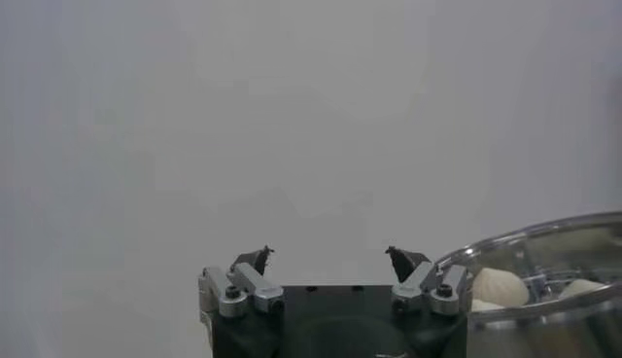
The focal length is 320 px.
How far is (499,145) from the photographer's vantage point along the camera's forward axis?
0.765 metres

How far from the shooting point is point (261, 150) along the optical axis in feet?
2.302

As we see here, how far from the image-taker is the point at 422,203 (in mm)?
724

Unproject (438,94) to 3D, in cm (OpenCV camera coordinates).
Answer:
(30.1, -20.4, 76.1)

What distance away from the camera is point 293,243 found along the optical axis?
0.689 meters

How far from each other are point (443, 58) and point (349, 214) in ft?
1.457

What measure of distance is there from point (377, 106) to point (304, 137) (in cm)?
18.6

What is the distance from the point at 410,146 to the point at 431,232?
20.2 cm

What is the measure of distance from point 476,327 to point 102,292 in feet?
2.267

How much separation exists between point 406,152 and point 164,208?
0.546m

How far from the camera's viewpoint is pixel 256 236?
2.242ft

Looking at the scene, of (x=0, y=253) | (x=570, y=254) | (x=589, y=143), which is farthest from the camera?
(x=589, y=143)

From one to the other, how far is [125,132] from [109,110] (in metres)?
0.059

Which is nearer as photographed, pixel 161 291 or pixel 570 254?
pixel 570 254

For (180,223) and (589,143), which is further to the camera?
(589,143)

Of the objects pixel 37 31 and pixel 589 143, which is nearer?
pixel 37 31

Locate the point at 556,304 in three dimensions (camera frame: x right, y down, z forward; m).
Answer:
(0.190, 0.096, 0.246)

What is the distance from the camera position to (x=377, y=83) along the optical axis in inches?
29.30

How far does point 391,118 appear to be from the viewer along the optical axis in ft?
2.427

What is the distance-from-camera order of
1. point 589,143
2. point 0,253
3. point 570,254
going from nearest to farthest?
point 570,254
point 0,253
point 589,143

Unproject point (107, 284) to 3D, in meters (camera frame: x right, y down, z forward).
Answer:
(-0.421, 0.213, 0.650)

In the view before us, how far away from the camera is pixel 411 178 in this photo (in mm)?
729

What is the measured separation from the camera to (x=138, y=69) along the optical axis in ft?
2.249
